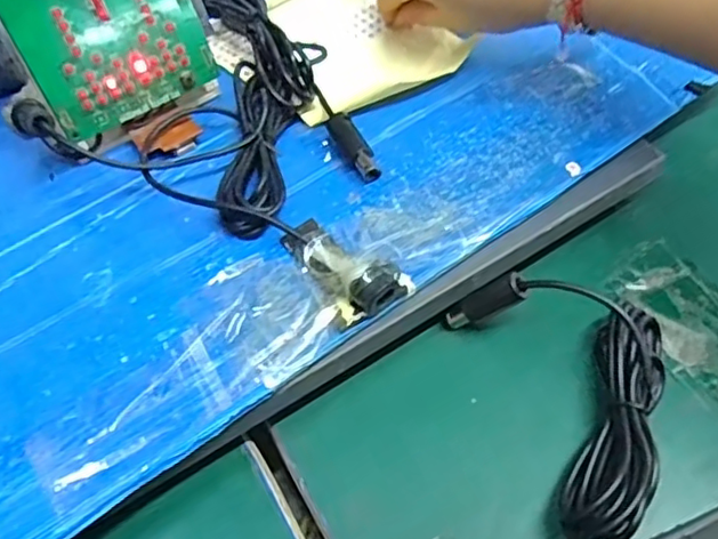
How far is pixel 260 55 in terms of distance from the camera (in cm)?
36.6

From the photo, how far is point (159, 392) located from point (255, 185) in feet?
0.36

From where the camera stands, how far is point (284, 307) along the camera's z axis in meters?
0.29

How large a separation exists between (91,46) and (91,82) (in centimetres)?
1.8

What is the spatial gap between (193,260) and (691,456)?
23.6cm

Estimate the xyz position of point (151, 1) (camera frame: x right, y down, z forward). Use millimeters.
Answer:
(-107, -138, 340)

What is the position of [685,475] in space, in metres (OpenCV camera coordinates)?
(0.135, 0.085, 0.278)

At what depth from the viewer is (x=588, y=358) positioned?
0.31 metres

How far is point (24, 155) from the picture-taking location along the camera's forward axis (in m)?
0.37

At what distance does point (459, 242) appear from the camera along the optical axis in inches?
12.02

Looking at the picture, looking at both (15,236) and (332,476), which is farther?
(15,236)

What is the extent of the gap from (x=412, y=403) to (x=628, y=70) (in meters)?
0.22

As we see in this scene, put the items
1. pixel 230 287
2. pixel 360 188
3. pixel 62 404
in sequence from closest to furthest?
pixel 62 404, pixel 230 287, pixel 360 188

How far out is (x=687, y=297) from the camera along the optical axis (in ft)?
1.07

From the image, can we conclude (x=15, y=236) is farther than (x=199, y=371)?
Yes

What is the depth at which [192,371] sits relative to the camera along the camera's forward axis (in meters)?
0.28

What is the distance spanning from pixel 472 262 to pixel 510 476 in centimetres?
9.5

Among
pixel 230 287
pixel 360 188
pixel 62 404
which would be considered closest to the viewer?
pixel 62 404

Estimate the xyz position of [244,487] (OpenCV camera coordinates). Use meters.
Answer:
(-0.050, 0.094, 0.288)

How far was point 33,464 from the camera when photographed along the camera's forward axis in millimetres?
259

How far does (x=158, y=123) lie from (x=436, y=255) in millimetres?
175

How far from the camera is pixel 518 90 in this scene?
372 millimetres
